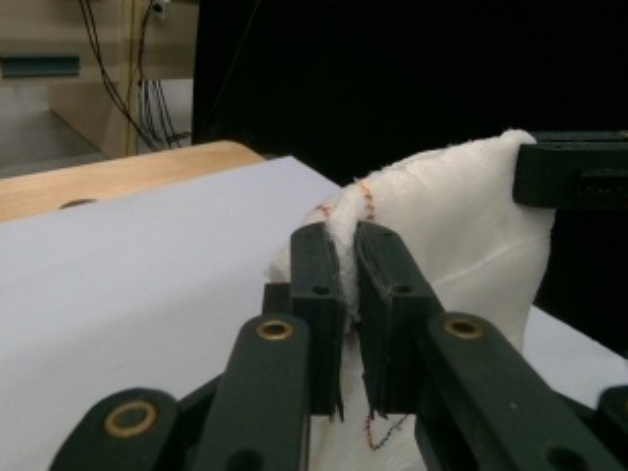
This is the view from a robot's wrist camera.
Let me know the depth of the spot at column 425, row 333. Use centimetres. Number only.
7.1
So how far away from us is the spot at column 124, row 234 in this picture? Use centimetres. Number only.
35.1
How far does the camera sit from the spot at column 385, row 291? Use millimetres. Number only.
82
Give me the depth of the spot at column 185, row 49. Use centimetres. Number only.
152.2
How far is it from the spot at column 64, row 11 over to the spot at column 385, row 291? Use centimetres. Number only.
146.1
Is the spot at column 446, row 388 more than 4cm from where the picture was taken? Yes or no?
yes
